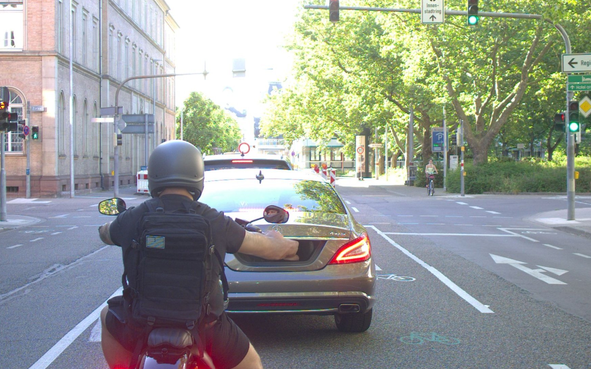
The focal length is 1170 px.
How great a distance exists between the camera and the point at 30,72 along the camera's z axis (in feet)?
158

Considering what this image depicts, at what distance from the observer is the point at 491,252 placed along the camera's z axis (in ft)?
65.7

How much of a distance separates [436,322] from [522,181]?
4347 cm

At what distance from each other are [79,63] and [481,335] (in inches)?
1683

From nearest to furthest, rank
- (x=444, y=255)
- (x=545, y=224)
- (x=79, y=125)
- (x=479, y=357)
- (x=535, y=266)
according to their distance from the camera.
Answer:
(x=479, y=357) < (x=535, y=266) < (x=444, y=255) < (x=545, y=224) < (x=79, y=125)

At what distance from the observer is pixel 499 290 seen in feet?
46.4

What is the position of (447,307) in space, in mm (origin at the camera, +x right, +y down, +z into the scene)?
(1592, 1276, 12193)

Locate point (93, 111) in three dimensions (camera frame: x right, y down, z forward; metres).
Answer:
(-9.58, -3.42, 55.25)

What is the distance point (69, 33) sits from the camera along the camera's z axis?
5042cm

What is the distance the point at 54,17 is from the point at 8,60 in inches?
103

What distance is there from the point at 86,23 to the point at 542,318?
4465 cm

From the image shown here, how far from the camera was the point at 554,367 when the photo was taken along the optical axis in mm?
8865

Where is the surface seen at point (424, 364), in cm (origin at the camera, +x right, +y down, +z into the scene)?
(98, 135, 884)

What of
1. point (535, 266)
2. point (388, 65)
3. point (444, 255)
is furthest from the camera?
point (388, 65)

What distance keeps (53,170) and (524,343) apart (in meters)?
40.2

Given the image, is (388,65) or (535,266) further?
(388,65)

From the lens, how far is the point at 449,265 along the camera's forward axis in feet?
56.2

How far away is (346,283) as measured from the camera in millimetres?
9218

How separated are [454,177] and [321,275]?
52397 mm

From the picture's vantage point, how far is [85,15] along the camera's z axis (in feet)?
176

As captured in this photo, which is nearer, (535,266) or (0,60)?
(535,266)

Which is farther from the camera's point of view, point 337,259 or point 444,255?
point 444,255

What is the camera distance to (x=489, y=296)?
1338cm
